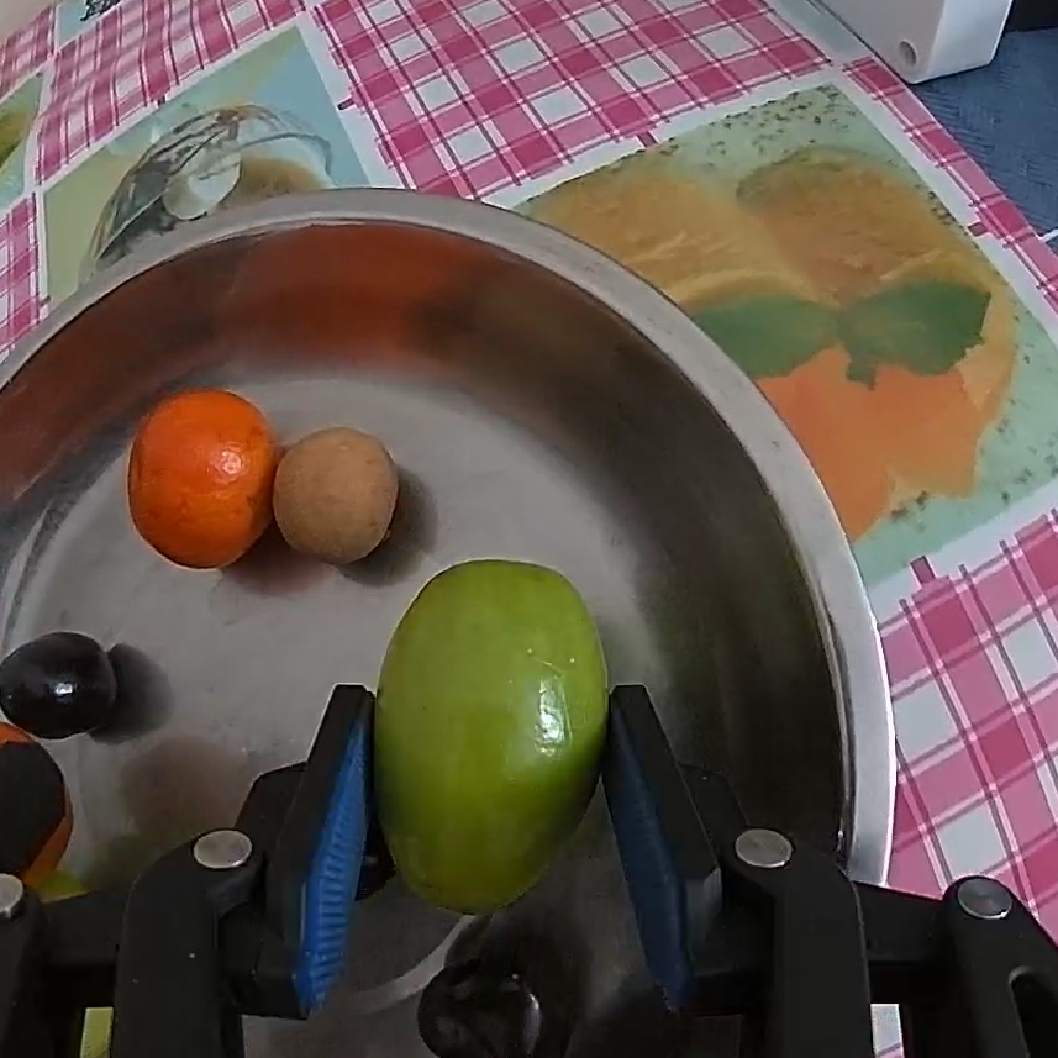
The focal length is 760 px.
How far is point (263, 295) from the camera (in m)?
0.162
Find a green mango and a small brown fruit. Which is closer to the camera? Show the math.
Green mango: pixel (495, 677), depth: about 10.4 cm
Small brown fruit: pixel (337, 482), depth: about 14.2 cm
Depths: 10.4 < 14.2
Answer: green mango
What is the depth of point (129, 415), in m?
0.179
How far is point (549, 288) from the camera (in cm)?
13.0
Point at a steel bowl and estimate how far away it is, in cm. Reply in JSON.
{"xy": [557, 415], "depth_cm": 14.6}
